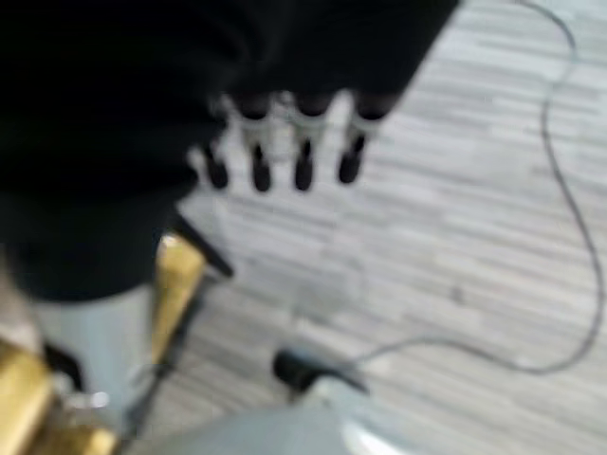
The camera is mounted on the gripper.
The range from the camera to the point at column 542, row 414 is 20.7 in.
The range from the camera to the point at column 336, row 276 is 26.9 in.
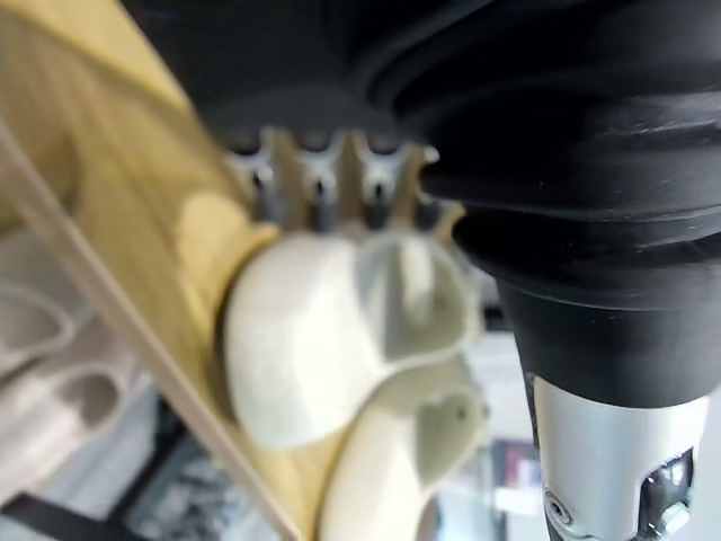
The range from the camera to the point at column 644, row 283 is 2.6 in.
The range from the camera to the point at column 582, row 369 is 3.6 in.
